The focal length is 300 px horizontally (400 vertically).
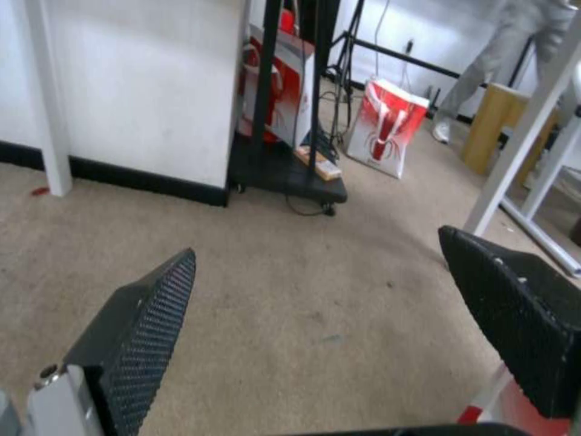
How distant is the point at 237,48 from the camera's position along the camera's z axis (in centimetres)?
73.9

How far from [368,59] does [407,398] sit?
264.7cm

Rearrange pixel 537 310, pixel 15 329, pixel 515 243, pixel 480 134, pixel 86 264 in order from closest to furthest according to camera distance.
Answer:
pixel 537 310, pixel 15 329, pixel 86 264, pixel 515 243, pixel 480 134

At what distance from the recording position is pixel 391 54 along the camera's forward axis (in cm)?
258.0

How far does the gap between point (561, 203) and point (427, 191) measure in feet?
3.623

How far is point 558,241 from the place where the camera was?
1.402 m

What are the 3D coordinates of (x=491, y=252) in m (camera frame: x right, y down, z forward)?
(0.062, 0.006, 0.090)

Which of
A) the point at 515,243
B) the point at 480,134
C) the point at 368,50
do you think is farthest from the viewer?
the point at 368,50

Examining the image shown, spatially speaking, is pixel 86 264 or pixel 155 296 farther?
pixel 86 264

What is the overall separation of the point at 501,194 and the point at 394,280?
366 mm

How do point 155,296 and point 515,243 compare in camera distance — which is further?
point 515,243

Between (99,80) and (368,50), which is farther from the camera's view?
(368,50)

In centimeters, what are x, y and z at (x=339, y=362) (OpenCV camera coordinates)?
(10.3, 22.3, 63.2)

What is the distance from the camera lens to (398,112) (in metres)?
1.339

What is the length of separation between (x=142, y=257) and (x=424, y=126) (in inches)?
92.76

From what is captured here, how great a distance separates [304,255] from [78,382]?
79.6 cm

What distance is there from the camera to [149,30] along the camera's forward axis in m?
0.702

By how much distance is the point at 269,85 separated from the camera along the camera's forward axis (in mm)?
892

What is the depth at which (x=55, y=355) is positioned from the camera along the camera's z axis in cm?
49.8

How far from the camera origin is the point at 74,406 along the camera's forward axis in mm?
61

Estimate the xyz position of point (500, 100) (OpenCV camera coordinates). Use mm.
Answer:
(1288, -570, 1794)

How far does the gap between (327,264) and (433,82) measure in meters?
2.690

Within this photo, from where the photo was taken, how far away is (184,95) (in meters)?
0.773
